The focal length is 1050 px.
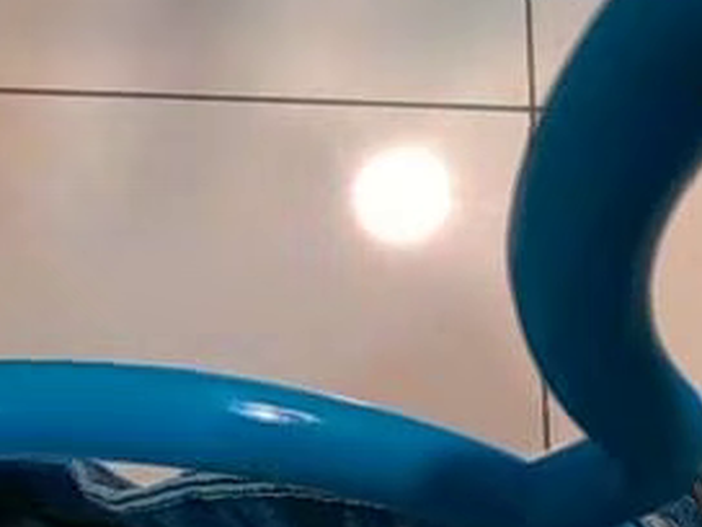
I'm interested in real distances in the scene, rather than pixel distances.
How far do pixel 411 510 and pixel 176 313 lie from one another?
59.5 cm

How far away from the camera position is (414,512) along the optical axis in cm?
7.1

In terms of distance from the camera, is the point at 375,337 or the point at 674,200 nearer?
the point at 674,200

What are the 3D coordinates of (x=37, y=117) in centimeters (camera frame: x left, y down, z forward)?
(18.7, -8.7, 68.6)

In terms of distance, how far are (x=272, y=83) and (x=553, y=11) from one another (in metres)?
0.20

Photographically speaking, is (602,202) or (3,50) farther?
(3,50)

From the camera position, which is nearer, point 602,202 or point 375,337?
point 602,202

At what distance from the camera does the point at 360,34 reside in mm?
706

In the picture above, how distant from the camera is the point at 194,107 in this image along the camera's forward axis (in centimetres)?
68.7

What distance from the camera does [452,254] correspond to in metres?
0.67

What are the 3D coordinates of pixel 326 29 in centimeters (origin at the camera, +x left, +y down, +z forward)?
(1.3, -15.1, 70.5)

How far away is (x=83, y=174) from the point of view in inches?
26.59

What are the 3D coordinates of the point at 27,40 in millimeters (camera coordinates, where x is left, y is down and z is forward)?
(195, -136, 699)

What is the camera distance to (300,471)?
2.71 inches

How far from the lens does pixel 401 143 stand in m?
0.69

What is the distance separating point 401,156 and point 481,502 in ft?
2.04

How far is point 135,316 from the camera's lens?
2.149 feet

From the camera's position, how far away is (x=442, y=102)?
2.275 feet

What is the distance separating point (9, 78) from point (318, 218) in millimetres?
206

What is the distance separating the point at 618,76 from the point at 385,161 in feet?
2.07
